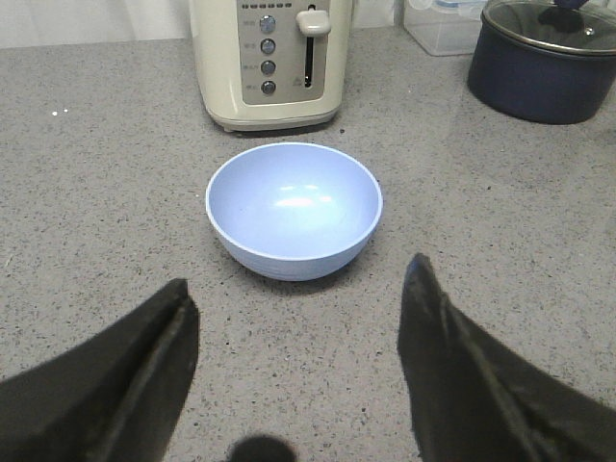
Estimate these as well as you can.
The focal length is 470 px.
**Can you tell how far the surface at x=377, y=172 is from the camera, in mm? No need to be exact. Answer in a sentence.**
Along the camera's viewing axis, the surface at x=377, y=172 is 468 millimetres out.

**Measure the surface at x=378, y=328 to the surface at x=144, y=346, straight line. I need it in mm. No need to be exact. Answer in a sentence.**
Between the surface at x=378, y=328 and the surface at x=144, y=346, the distance is 271 millimetres.

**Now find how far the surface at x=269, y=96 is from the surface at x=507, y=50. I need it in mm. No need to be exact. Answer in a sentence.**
The actual distance between the surface at x=507, y=50 and the surface at x=269, y=96 is close to 270 millimetres.

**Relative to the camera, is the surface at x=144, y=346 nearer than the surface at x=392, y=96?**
yes

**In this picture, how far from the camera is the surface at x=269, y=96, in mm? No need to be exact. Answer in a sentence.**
The surface at x=269, y=96 sits 465 millimetres from the camera.

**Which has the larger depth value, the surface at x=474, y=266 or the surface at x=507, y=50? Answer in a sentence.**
Of the two, the surface at x=474, y=266 and the surface at x=507, y=50, the farther is the surface at x=507, y=50.

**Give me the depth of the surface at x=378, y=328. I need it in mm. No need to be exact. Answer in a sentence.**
The image puts the surface at x=378, y=328 at a depth of 337 millimetres.

